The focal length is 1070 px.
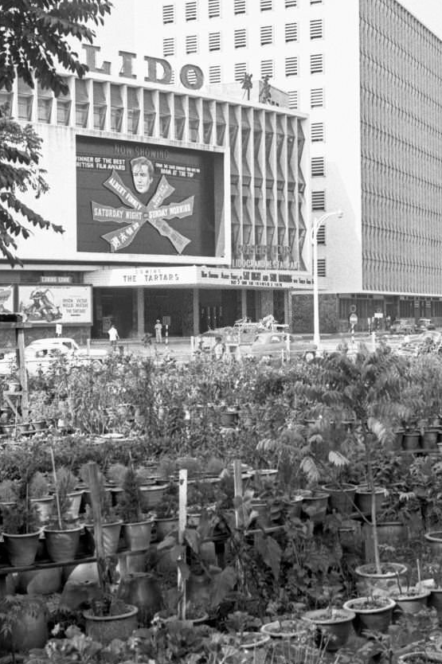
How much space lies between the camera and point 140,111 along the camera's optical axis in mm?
72465

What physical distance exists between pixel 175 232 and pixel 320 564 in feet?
217

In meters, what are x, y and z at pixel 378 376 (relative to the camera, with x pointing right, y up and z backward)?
(1.24, -0.35, -8.45)

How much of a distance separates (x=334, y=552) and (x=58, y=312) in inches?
2273

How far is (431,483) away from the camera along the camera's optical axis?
10.5 m

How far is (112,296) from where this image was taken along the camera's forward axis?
7173 centimetres

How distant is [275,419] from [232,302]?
66807 mm

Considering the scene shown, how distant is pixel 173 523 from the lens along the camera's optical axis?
832cm

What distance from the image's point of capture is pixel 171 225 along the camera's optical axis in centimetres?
7341

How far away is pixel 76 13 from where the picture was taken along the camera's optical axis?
7630mm

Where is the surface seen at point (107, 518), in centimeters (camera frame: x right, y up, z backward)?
(-85, -139, -802)

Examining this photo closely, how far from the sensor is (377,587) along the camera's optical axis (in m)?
7.68

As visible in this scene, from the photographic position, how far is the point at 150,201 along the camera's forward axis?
71872 millimetres

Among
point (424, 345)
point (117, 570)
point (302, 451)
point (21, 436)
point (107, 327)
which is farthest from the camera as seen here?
point (107, 327)

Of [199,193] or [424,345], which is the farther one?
[199,193]

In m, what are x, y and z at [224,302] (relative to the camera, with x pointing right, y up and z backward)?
(0.29, 2.15, -79.10)

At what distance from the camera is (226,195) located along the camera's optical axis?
251 feet

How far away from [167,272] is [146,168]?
297 inches

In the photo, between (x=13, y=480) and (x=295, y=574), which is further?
(x=13, y=480)

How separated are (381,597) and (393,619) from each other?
175 mm

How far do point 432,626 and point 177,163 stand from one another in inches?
2709

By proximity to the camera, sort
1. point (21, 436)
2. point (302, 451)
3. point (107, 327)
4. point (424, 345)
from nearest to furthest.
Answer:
point (302, 451) < point (21, 436) < point (424, 345) < point (107, 327)

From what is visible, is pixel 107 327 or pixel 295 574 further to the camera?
pixel 107 327
